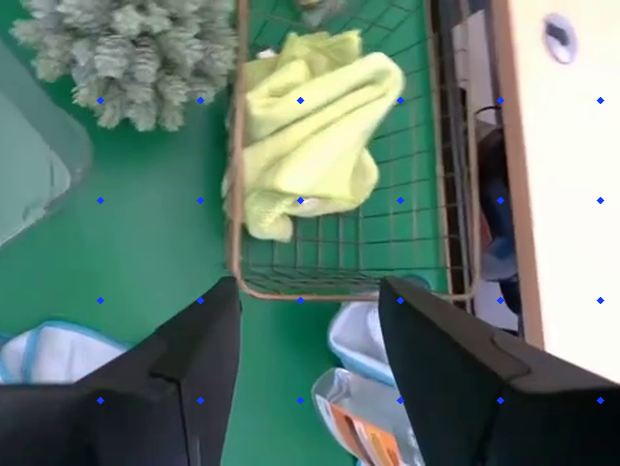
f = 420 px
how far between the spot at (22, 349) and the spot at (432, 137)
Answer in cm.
48 centimetres.
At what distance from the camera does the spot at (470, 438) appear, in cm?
7 centimetres.
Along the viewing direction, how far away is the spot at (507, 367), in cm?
6 centimetres.
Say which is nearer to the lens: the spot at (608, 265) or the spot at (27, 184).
The spot at (27, 184).
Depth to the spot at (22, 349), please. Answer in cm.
30 centimetres.
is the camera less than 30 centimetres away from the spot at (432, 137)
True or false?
False.
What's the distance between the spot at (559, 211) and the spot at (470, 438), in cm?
62 centimetres.
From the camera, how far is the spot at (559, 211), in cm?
60 centimetres.
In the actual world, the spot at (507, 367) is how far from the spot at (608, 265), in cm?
71 centimetres.
